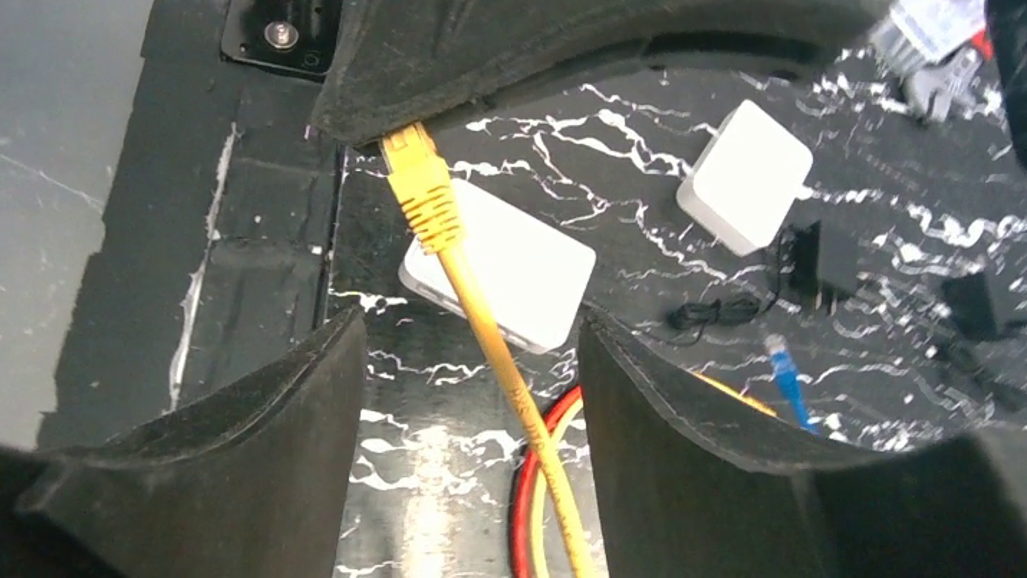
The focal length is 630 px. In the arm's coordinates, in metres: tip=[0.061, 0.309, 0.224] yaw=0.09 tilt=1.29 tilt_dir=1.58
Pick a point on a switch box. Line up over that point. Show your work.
Switch box: pixel (516, 269)
Spot straight below the gripper: (353, 419)
Offset right in the picture ≈ 0.086 m
Offset up in the picture ≈ 0.084 m
Picture right, in the arm's axes = (cos(yaw), sin(yaw)) = (cos(0.09), sin(0.09)) = (0.996, 0.090)
Picture up, in the arm's axes = (-sin(yaw), cos(yaw)) = (-0.090, 0.996)
Move = offset right × picture right + offset up × picture up = 0.086 × (0.996, 0.090) + 0.084 × (-0.090, 0.996) = (0.078, 0.091) m
New position = tip + move = (0.061, 0.309) + (0.078, 0.091) = (0.139, 0.400) m
Length of the move = √(0.078² + 0.091²) = 0.120 m
Already lined up (within 0.02 m)? 0.120 ≥ 0.02, so no
